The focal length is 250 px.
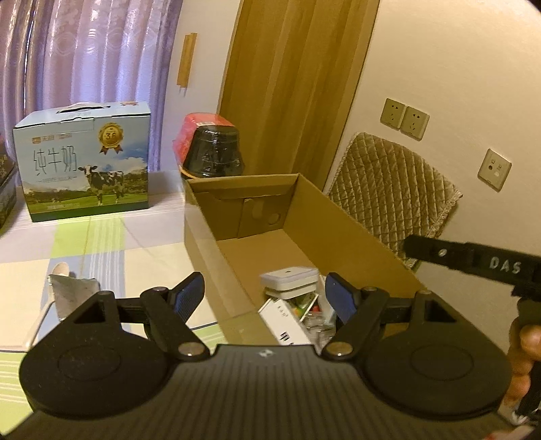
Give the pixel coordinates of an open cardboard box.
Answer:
(324, 216)

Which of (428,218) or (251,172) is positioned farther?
(251,172)

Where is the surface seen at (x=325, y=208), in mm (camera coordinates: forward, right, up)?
(413, 97, 10)

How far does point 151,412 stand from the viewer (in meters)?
0.036

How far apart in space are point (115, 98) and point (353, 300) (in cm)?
142.4

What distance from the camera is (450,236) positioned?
60.5 centimetres

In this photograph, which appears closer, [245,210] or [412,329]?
[412,329]

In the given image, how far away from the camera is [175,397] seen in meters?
0.042

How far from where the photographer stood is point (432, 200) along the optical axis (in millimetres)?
589

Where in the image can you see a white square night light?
(290,277)

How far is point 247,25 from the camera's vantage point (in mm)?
510

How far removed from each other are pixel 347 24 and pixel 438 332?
900 mm

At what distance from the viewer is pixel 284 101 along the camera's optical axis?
0.703 meters

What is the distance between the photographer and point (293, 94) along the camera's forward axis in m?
0.703

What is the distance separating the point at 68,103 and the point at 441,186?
5.331 feet

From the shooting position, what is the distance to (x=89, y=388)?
0.120 ft

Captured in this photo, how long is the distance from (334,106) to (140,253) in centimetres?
76.4

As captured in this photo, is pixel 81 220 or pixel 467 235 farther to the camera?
pixel 467 235

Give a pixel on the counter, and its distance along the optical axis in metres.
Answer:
(101, 250), 0.359 metres

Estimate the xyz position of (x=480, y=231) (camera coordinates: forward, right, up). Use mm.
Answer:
(520, 604, -49)
